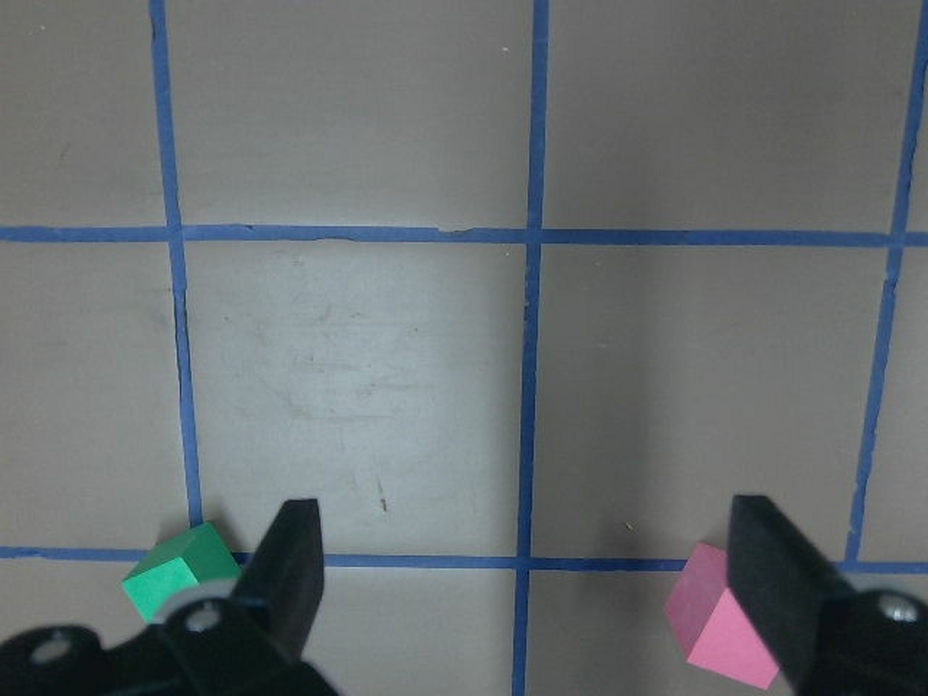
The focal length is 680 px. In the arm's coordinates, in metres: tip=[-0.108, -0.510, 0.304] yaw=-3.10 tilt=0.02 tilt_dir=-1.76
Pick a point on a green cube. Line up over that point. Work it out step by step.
Green cube: at (192, 558)
Where the gripper would land: (500, 318)
Error right in the image ≈ -0.211 m
Error up in the image ≈ -0.157 m
Image right, in the arm's axes = (cos(yaw), sin(yaw)) = (cos(-3.10), sin(-3.10)) = (-0.999, -0.042)
Image up, in the arm's axes = (-sin(yaw), cos(yaw)) = (0.042, -0.999)
Move = error right × image right + error up × image up = -0.211 × (-0.999, -0.042) + (-0.157) × (0.042, -0.999) = (0.204, 0.166) m
New position = tip + move = (-0.108, -0.510) + (0.204, 0.166) = (0.096, -0.344) m
Distance to move = √(0.204² + 0.166²) = 0.263 m
Lined up to begin with (within 0.02 m)? 0.263 ≥ 0.02, so no
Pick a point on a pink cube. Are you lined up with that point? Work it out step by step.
Pink cube: at (717, 637)
Where the gripper would land: (500, 318)
Error right in the image ≈ 0.139 m
Error up in the image ≈ -0.204 m
Image right, in the arm's axes = (cos(yaw), sin(yaw)) = (cos(-3.10), sin(-3.10)) = (-0.999, -0.042)
Image up, in the arm's axes = (-sin(yaw), cos(yaw)) = (0.042, -0.999)
Move = error right × image right + error up × image up = 0.139 × (-0.999, -0.042) + (-0.204) × (0.042, -0.999) = (-0.147, 0.198) m
New position = tip + move = (-0.108, -0.510) + (-0.147, 0.198) = (-0.255, -0.312) m
Distance to move = √((-0.147)² + 0.198²) = 0.247 m
Lined up (within 0.02 m)? 0.247 ≥ 0.02, so no
